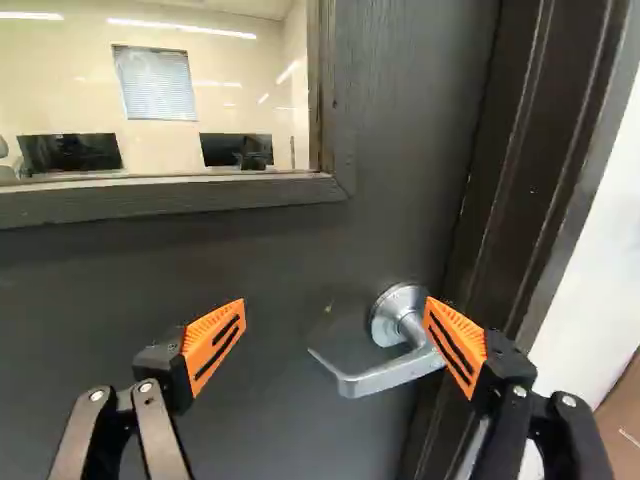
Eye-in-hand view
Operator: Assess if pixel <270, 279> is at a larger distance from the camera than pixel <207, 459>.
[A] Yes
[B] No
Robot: B
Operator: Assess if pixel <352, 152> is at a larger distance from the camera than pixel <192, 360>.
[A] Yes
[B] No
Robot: A
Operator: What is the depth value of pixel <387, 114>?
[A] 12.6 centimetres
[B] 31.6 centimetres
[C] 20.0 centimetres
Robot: C
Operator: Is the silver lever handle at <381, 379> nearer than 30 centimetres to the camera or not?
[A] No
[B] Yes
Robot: B
